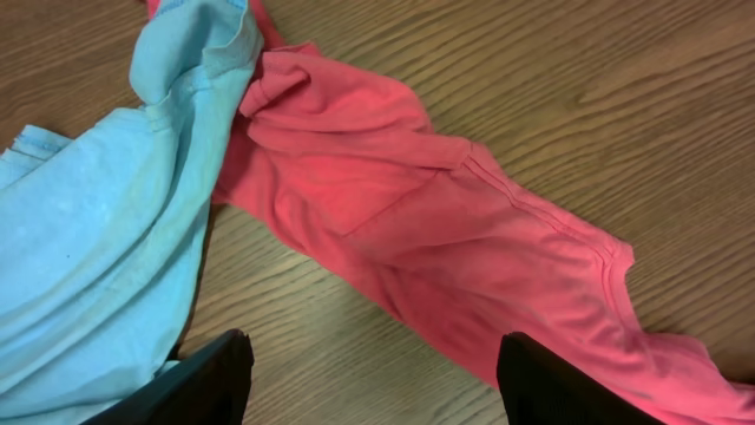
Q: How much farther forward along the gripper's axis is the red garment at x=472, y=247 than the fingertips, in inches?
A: 7.5
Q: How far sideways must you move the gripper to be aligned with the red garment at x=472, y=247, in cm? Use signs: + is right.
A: 7.6
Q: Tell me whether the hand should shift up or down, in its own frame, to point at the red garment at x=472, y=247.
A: down
